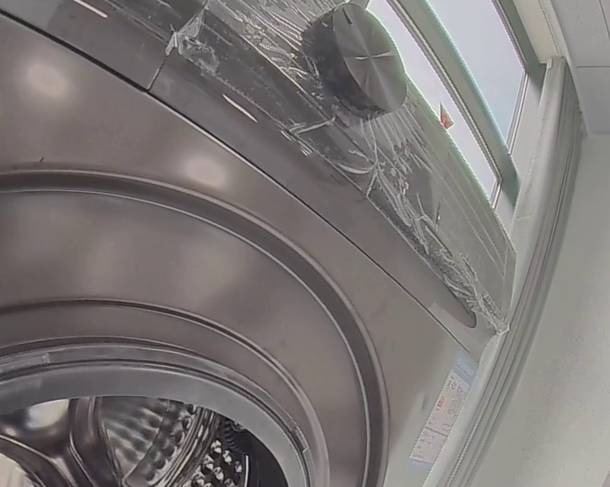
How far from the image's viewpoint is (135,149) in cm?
14.4

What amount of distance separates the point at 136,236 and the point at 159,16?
8.7cm

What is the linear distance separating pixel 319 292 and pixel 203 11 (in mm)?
145

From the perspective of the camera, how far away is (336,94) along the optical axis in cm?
19.8

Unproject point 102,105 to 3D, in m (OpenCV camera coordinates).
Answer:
(-0.070, -0.054, 0.134)

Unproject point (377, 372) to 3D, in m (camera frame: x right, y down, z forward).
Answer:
(0.050, 0.084, 0.258)

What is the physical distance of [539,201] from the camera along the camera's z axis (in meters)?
1.976

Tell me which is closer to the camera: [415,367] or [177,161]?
[177,161]

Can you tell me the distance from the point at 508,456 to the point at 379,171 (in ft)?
7.391

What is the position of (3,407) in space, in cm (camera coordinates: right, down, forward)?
(-11.3, 5.7, 11.2)

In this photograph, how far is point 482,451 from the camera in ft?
6.269

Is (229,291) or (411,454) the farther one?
(411,454)

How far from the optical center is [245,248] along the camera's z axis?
187mm

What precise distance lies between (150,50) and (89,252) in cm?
8.1

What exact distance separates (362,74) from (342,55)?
1.5 centimetres

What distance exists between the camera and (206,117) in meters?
0.160

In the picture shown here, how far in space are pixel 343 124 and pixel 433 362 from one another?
20.0cm

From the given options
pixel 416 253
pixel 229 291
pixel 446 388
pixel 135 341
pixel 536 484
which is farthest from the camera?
pixel 536 484

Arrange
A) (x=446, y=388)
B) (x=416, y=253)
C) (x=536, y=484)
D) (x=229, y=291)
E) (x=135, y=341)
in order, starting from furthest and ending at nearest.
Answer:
(x=536, y=484), (x=446, y=388), (x=416, y=253), (x=229, y=291), (x=135, y=341)

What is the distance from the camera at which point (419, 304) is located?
0.910ft

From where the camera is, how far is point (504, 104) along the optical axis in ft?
7.144

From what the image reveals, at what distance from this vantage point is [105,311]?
0.147 m

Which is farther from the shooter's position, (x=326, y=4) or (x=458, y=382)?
(x=458, y=382)
